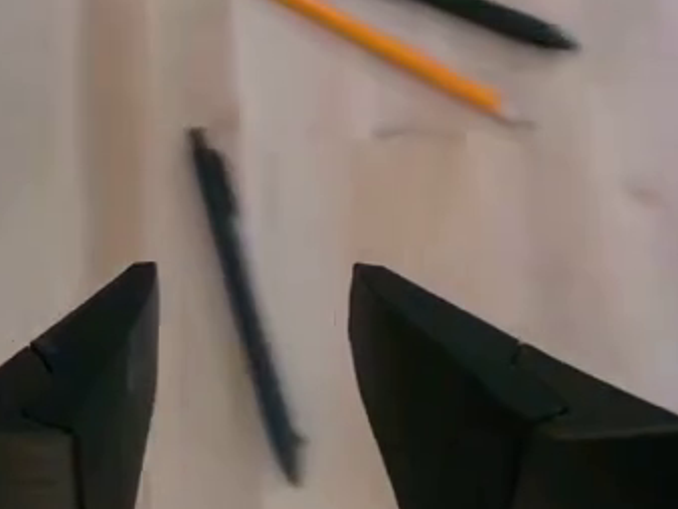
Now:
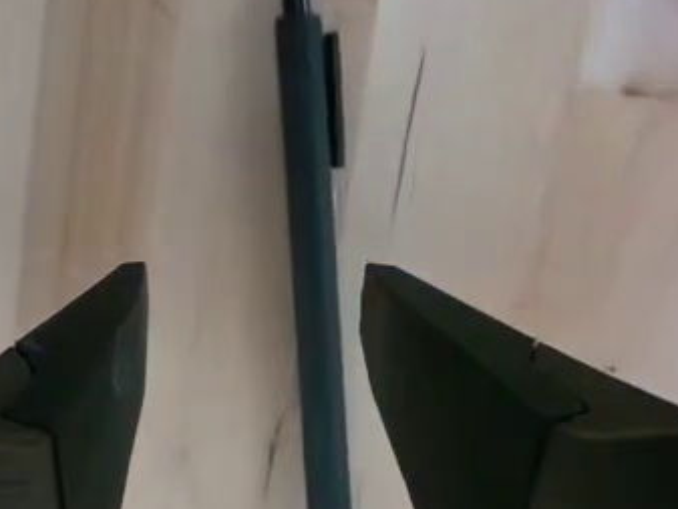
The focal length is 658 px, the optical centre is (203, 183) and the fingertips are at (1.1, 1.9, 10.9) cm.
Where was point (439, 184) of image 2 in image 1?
[296, 215]
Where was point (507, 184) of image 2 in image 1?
[332, 203]
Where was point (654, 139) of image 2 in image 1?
[404, 158]
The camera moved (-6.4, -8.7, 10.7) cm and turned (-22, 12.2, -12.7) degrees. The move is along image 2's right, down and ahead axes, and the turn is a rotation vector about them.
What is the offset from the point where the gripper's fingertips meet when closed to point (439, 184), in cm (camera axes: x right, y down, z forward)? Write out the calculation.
Match in image 1: (296, 215)
Lens distortion: small
With the camera's turn undone = (296, 215) rotated by (22, -12.2, 12.7) degrees = (175, -39)
Shift in x = 175 - 439 = -264 px
Pixels from centre = 175 - 203 = -28 px
Depth = (focal length * move right - pixels from centre * move ahead) / shift = (658 * (-6.4) - (-28) * 10.7) / (-264) = (-4211.2 - (-299.6)) / (-264) = -3911.6 / (-264) = 14.8 cm
Right of the camera = (x - centre x) * depth / focal length = (439 - 203) * 14.8 / 658 = 5.3 cm
Down from the camera = (y - centre y) * depth / focal length = (184 - 183) * 14.8 / 658 = 0.0 cm
From the fingertips = (right, down, depth) - fingertips = (5.3, 0.0, 14.8) - (1.1, 1.9, 10.9) = (4.2, -1.9, 3.9) cm
If I closed now, would that point be between the fingertips? no
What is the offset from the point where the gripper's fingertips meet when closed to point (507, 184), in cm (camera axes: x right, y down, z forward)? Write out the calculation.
Match in image 1: (332, 203)
Lens distortion: small
With the camera's turn undone = (332, 203) rotated by (22, -12.2, 12.7) degrees = (214, -42)
Shift in x = 214 - 507 = -293 px
Pixels from centre = 214 - 203 = 11 px
Depth = (focal length * move right - pixels from centre * move ahead) / shift = (658 * (-6.4) - 11 * 10.7) / (-293) = (-4211.2 - 117.7) / (-293) = -4328.9 / (-293) = 14.8 cm
Right of the camera = (x - centre x) * depth / focal length = (507 - 203) * 14.8 / 658 = 6.8 cm
Down from the camera = (y - centre y) * depth / focal length = (184 - 183) * 14.8 / 658 = 0.0 cm
From the fingertips = (right, down, depth) - fingertips = (6.8, 0.0, 14.8) - (1.1, 1.9, 10.9) = (5.7, -1.9, 3.9) cm
If I closed now, would that point be between the fingertips? no
